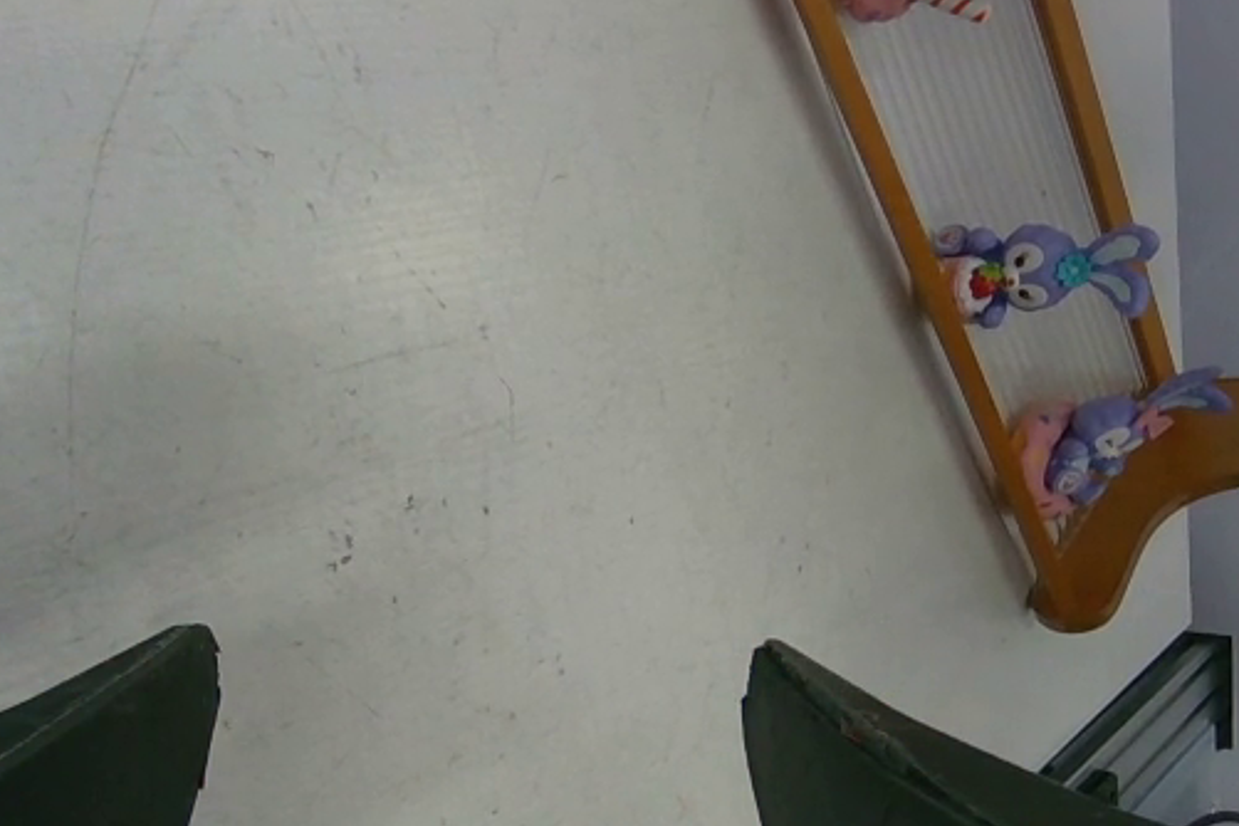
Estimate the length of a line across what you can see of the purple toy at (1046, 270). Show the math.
True size ≈ 3.4 cm
Opposite edges: (1046, 226), (1046, 307)
Size in the image = 307 - 226 = 81 px
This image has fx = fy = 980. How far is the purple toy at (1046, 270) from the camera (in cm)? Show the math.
Distance = focal length · true size / size in the image = 980 · 3.4 / 81 = 41.1 cm
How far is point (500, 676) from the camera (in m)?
0.313
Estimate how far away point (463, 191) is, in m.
0.289
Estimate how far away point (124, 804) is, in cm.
11.6
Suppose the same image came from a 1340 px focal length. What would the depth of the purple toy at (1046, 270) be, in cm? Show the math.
Distance = focal length · true size / size in the image = 1340 · 3.4 / 81 = 56.2 cm
